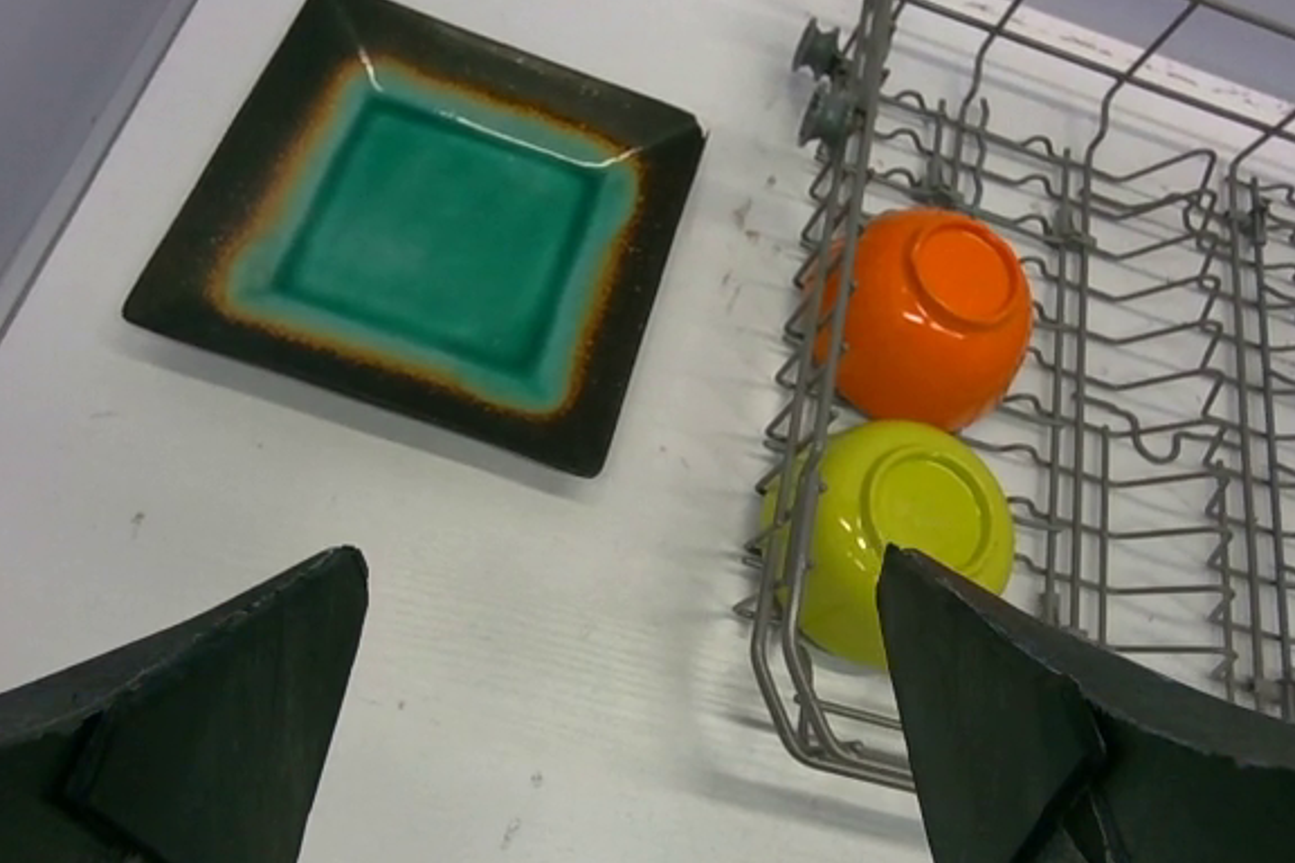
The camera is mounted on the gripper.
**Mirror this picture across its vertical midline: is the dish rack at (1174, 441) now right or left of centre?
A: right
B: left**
B

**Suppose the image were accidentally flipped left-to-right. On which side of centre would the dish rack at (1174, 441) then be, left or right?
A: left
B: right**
A

